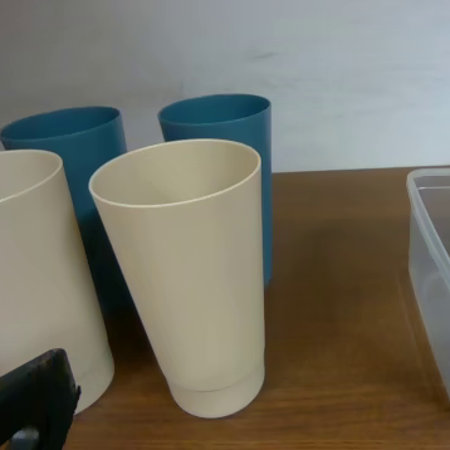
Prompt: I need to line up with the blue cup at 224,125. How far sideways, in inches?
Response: Approximately 1.4 inches left.

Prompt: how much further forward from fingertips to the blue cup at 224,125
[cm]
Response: 21.5 centimetres or so.

